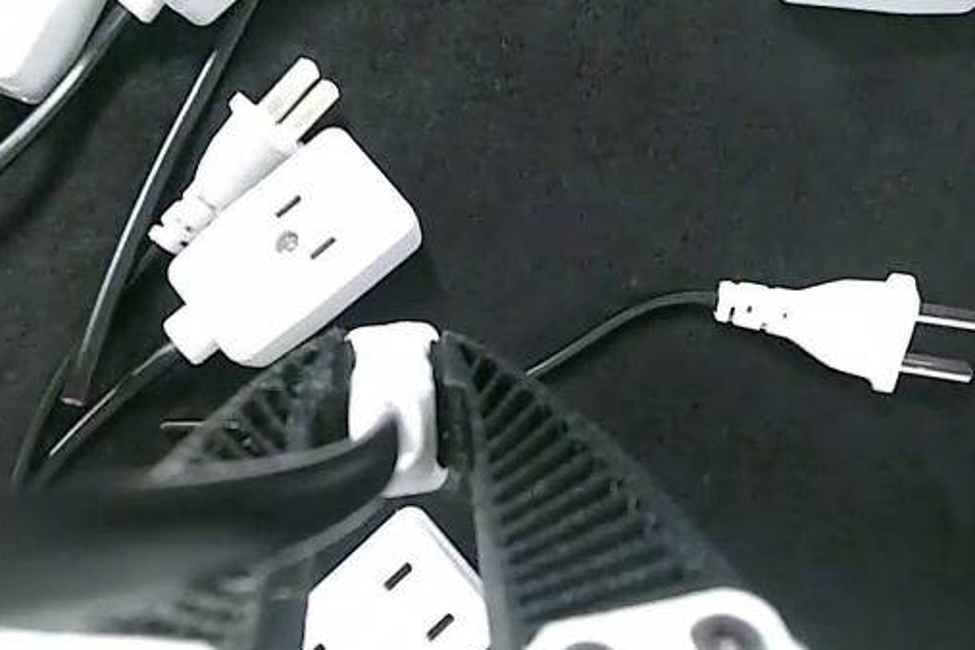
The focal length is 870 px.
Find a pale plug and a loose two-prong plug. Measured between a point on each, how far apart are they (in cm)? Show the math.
Pale plug: pixel (245, 143), depth ≈ 18.8 cm
Loose two-prong plug: pixel (852, 329), depth ≈ 18.0 cm
Gap in the image plane ≈ 13.3 cm
Depth gap = 18.8 − 18.0 = 0.8 cm
Total distance = √(gap in the image plane² + depth gap²) = √(13.3² + 0.8²) = 13.3 cm
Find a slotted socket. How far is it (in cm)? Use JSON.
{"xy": [391, 631], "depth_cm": 17.2}
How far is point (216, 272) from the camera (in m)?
0.18
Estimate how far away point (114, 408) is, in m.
0.19
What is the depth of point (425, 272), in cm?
19.8
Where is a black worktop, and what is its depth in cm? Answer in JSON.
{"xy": [622, 125], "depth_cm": 20.6}
